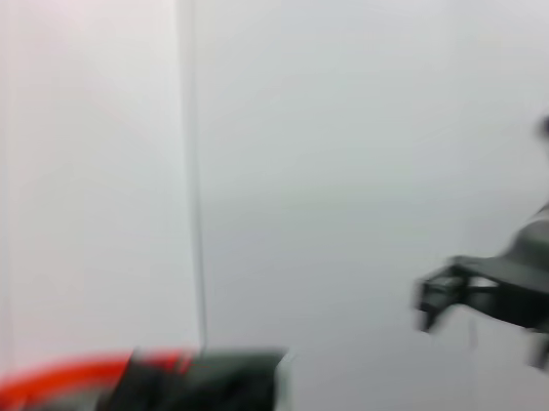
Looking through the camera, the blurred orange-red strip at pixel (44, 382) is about 23 in away.
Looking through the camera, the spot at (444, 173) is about 34 in away.
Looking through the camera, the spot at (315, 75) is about 35 in away.
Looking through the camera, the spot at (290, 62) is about 36 in away.
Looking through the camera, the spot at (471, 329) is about 33 in away.
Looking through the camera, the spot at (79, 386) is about 24 in away.
